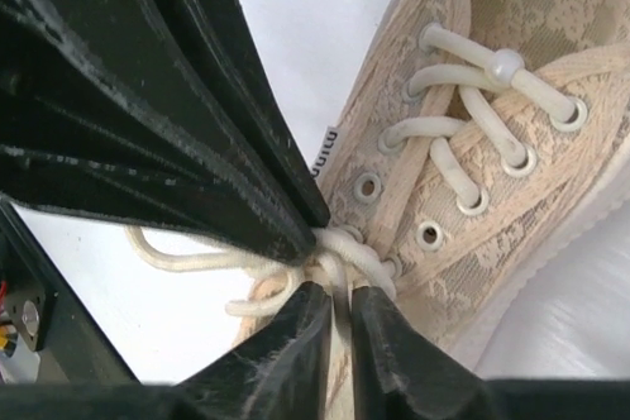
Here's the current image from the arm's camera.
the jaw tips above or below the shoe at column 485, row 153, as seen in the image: below
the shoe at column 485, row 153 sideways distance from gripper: 3.8 cm right
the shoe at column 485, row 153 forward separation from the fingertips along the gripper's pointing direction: 2.5 cm
